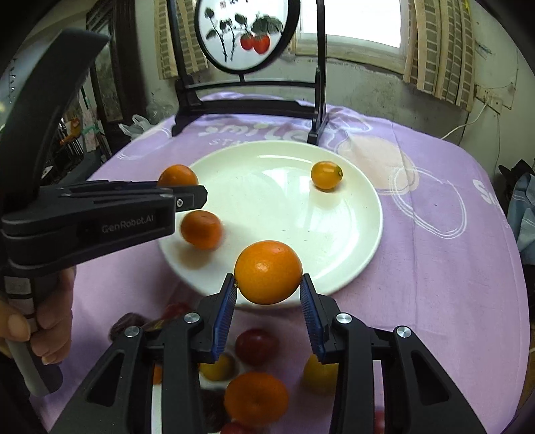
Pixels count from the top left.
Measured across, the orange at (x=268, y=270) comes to 3.6 cm.
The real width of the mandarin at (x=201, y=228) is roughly 4.3 cm.
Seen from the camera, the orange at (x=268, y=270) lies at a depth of 10.3 cm.
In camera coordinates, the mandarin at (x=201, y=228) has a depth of 18.9 cm.
